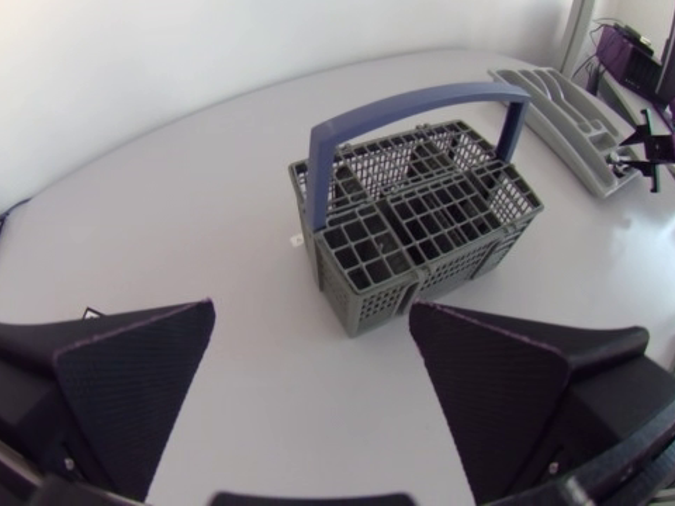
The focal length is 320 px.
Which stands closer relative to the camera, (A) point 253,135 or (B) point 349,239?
(B) point 349,239

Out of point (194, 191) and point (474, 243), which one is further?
point (194, 191)

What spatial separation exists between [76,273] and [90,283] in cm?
4.2

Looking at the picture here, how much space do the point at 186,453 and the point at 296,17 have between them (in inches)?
28.39

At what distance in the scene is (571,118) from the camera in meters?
0.566

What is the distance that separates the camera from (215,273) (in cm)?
36.7

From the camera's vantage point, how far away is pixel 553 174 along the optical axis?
18.21 inches

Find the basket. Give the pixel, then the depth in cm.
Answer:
(416, 232), 26.4 cm

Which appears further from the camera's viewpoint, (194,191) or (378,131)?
(378,131)

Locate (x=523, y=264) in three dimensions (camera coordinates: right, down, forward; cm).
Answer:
(24.8, 2.0, 37.2)

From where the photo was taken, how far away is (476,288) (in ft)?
1.171

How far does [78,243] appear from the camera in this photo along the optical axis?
0.385m

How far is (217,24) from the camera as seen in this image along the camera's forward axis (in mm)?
438

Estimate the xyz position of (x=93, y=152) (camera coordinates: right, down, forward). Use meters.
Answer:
(-0.499, -0.199, 0.490)

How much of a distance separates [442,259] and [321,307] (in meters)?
0.155

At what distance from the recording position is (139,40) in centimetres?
38.1

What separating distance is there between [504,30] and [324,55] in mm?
684

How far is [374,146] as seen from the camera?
1.023ft
